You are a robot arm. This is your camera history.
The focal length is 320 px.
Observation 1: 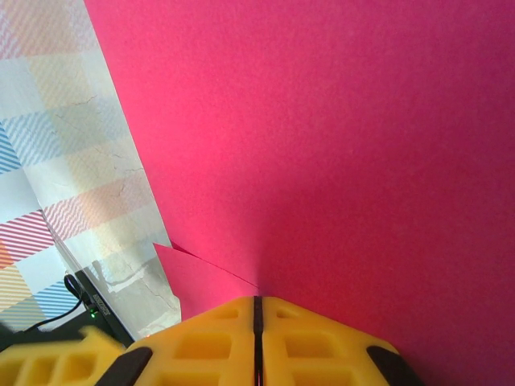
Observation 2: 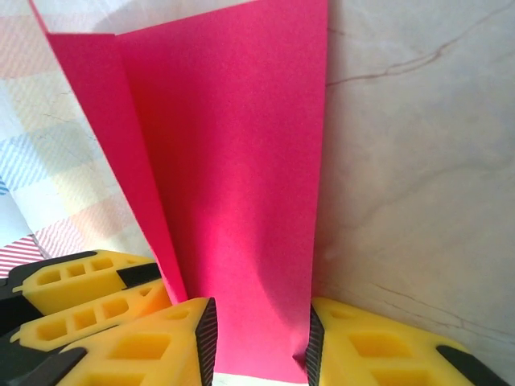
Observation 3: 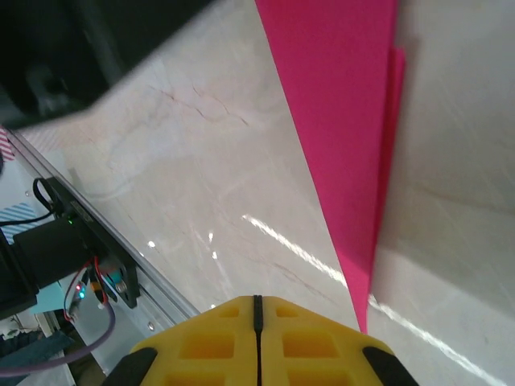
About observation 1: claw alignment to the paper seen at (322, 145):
1 cm to the right / 6 cm up
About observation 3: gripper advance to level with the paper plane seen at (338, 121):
3 cm
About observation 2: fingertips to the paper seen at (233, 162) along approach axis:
1 cm
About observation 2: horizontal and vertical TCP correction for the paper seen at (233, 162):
1 cm to the left / 4 cm up
